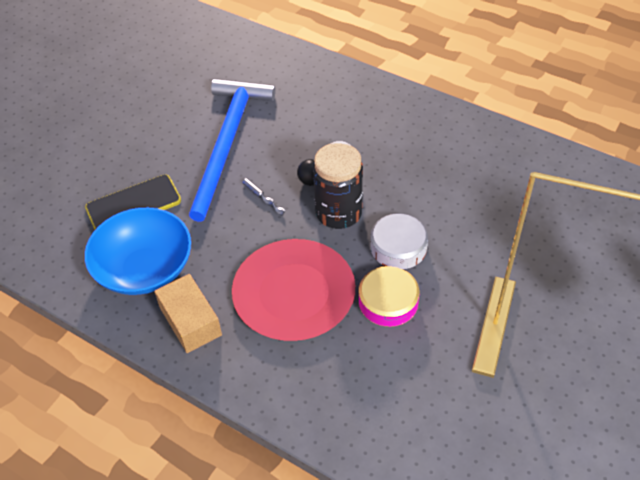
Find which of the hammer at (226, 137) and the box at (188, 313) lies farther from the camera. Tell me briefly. Probably the hammer.
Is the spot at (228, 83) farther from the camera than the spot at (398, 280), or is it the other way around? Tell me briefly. I'd go with the spot at (228, 83).
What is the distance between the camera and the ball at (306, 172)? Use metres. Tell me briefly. I'd estimate 1.29 m.
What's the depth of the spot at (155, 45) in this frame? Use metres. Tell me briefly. I'd say 1.56 m.
